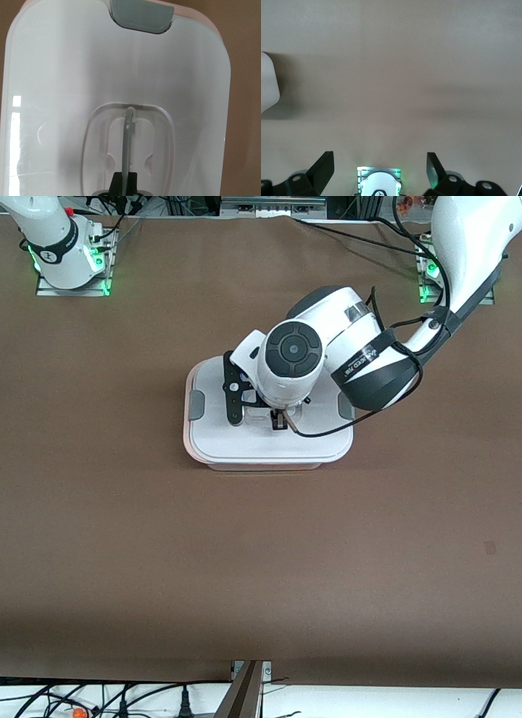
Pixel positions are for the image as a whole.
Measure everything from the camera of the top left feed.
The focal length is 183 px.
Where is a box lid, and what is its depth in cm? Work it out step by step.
Pixel: (55, 93)
Edges: (1, 110), (226, 121)
Size in the image = sqrt((226 - 1)^2 + (121 - 110)^2) = 225 px
True size ≈ 23.3 cm
Distance = focal length * true size / size in the image = 183 * 23.3 / 225 = 19.0 cm
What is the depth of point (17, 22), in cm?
16.4
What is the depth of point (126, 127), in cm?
18.2
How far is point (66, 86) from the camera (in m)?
0.184
